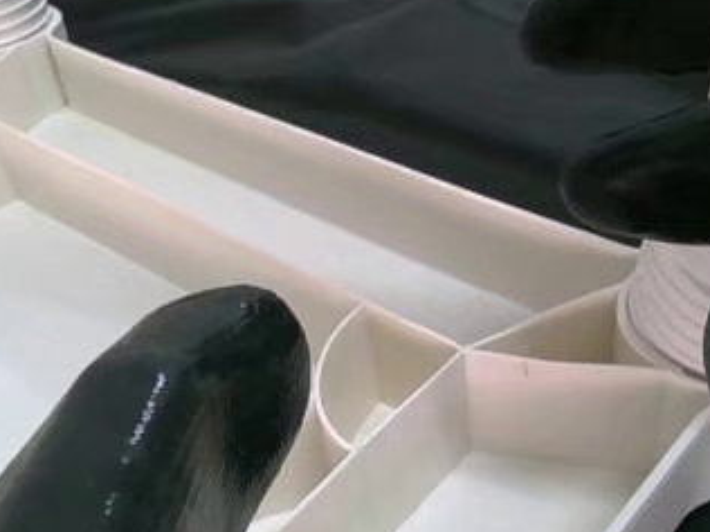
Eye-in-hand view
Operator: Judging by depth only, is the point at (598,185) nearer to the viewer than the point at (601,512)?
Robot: Yep.
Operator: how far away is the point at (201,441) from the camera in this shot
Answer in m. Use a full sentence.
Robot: Along the camera's viewing axis, the point at (201,441) is 0.073 m out.
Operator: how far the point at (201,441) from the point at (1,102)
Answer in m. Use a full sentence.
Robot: The real-world distance between the point at (201,441) and the point at (1,102) is approximately 0.312 m.
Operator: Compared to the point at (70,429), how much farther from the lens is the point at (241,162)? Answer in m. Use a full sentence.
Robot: Along the optical axis, the point at (241,162) is offset behind the point at (70,429) by 0.248 m.
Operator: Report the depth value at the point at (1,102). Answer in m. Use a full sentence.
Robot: The range from the camera to the point at (1,102) is 0.351 m.
